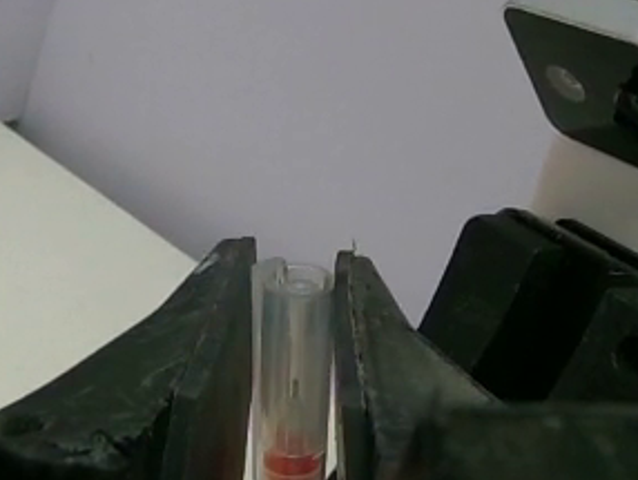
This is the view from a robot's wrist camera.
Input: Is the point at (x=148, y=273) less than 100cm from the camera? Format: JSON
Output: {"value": true}
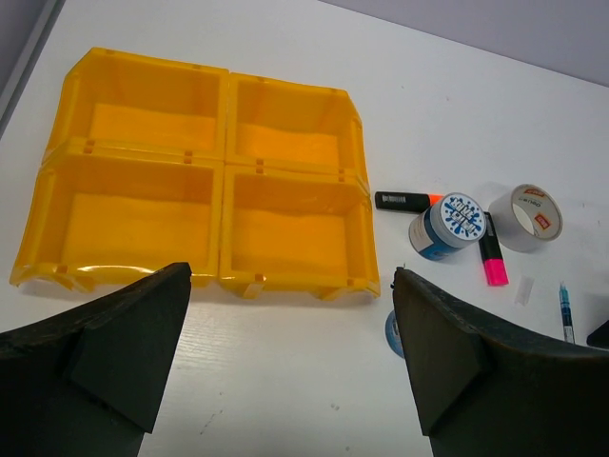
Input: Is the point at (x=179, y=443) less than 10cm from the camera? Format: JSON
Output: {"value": false}
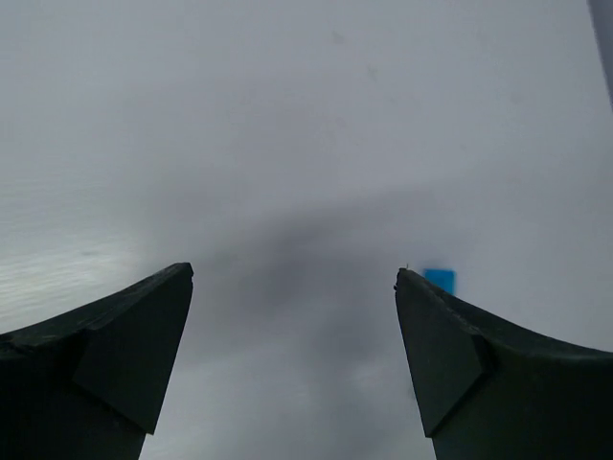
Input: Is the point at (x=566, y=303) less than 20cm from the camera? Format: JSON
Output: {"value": false}
